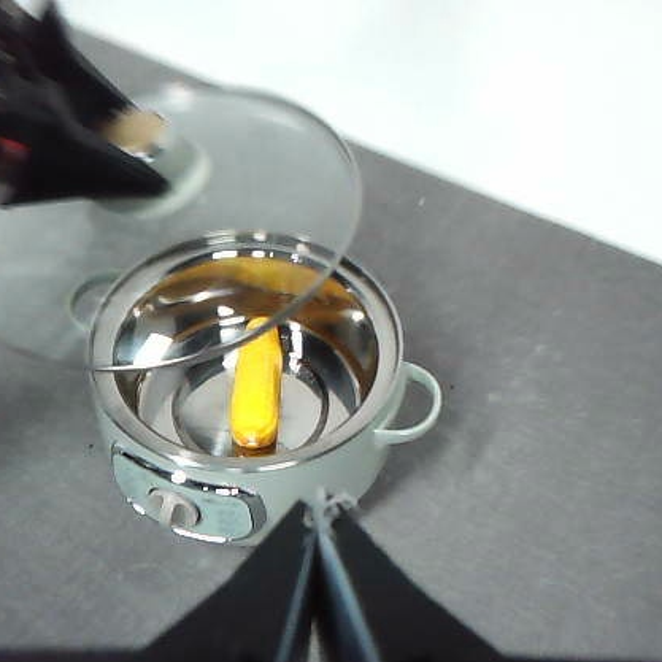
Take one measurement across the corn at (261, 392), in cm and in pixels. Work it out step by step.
Physical span ≈ 4.0 cm
Opposite edges: (230, 392), (281, 392)
Span in the image = 281 - 230 = 51 px
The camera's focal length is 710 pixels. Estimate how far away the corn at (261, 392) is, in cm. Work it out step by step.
Distance from the camera = focal length * physical span / span in the image = 710 * 4.0 / 51 = 55.7 cm
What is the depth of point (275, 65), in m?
0.894
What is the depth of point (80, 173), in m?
0.404
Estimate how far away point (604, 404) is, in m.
0.690
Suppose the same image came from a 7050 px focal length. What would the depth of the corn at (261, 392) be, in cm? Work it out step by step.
Distance from the camera = focal length * physical span / span in the image = 7050 * 4.0 / 51 = 552.9 cm
